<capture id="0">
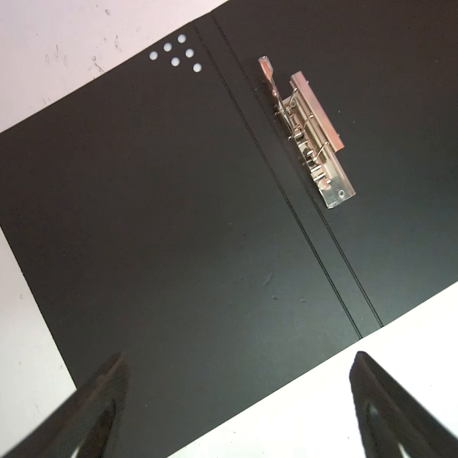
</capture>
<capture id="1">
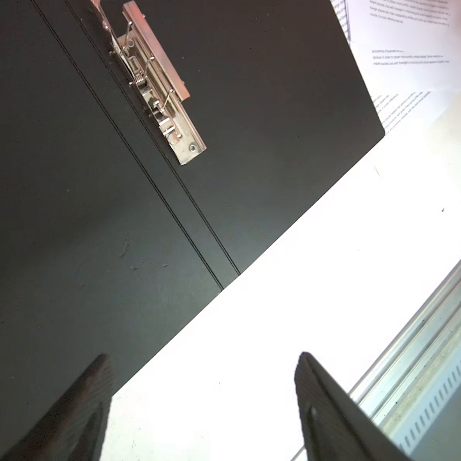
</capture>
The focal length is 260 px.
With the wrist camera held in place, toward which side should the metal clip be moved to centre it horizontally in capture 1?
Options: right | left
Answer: right
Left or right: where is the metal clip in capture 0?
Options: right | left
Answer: right
